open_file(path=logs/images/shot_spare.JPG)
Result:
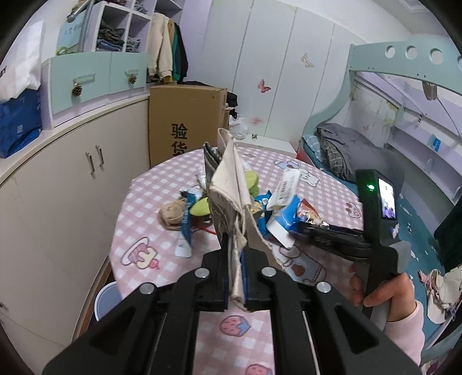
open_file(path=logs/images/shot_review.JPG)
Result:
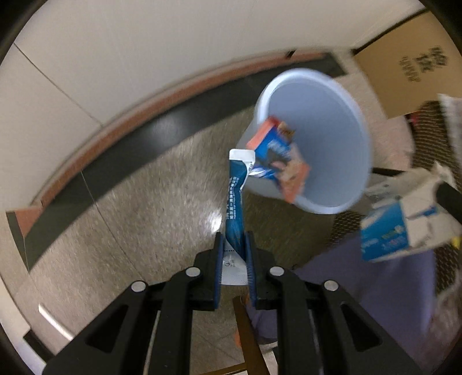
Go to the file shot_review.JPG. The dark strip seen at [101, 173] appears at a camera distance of 398 millimetres.
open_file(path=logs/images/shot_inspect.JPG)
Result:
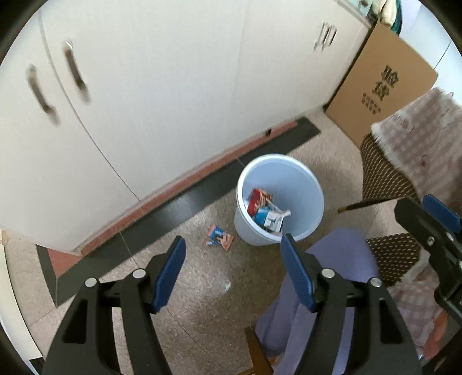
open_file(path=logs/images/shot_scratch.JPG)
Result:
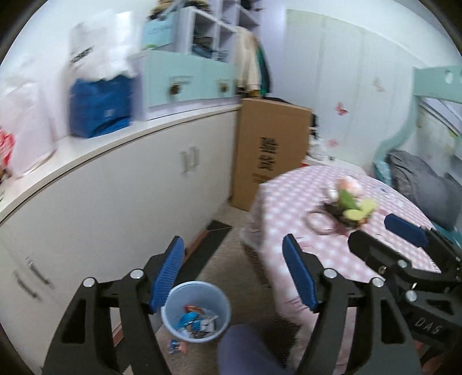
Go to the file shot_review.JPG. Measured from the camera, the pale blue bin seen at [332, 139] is 343 millimetres away.
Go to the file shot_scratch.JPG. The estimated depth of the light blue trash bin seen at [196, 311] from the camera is 639 millimetres.
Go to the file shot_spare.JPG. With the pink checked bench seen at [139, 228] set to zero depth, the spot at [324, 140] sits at 1122 millimetres.
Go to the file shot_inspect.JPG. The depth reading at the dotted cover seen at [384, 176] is 332 millimetres.
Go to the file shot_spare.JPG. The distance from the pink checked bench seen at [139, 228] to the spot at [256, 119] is 1611 millimetres.
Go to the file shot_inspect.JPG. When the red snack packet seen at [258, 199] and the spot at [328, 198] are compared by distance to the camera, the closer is the red snack packet seen at [258, 199].
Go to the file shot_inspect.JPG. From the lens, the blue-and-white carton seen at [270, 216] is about 557 millimetres away.
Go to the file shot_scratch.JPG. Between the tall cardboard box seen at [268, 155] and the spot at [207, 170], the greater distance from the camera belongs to the tall cardboard box seen at [268, 155].
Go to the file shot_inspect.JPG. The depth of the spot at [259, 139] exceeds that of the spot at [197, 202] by 155 millimetres.
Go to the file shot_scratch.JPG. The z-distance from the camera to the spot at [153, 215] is 651 millimetres.
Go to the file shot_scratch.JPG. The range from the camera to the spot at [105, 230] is 440 millimetres.
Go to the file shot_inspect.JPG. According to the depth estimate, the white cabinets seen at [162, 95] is 313 millimetres from the camera.
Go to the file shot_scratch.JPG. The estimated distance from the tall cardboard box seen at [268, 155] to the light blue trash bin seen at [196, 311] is 977 millimetres.
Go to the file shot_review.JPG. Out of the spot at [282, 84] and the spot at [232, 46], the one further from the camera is the spot at [232, 46].
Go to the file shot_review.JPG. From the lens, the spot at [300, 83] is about 252 millimetres away.
